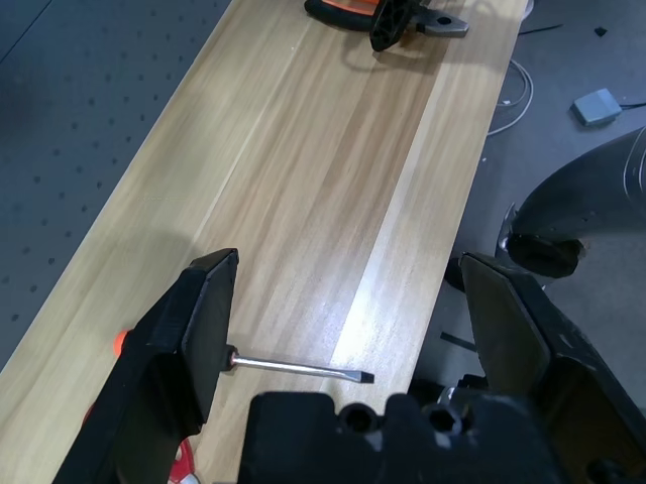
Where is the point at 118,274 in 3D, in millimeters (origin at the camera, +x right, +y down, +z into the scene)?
(-165, 26, 320)

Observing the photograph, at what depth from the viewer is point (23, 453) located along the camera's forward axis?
0.279m

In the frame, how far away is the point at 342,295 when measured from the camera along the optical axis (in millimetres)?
283

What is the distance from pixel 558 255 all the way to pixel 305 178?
342mm

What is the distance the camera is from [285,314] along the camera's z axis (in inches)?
11.25

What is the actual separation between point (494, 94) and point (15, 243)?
1.250 ft

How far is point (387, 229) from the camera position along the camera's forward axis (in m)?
0.295

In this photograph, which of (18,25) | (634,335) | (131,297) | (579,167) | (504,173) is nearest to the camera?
(18,25)

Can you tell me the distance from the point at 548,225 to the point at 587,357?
431 millimetres

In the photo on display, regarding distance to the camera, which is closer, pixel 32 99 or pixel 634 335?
pixel 32 99

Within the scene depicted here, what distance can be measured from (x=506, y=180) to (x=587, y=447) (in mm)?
939

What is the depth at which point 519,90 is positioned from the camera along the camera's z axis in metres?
0.996

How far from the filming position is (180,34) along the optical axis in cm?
36.7

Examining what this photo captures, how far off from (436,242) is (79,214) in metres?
0.284

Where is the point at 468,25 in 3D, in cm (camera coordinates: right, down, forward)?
(13.1, -19.5, 35.5)

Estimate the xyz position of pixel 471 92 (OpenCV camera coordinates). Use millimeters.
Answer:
(123, -124, 327)

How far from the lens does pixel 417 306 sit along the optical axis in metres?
0.272

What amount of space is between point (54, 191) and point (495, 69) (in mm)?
365

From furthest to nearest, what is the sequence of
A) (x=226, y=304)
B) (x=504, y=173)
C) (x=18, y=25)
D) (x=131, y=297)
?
(x=504, y=173)
(x=131, y=297)
(x=18, y=25)
(x=226, y=304)

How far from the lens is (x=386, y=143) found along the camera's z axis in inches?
12.69

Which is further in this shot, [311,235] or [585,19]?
[585,19]

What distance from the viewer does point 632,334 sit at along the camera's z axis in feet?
2.460

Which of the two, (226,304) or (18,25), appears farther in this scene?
(18,25)
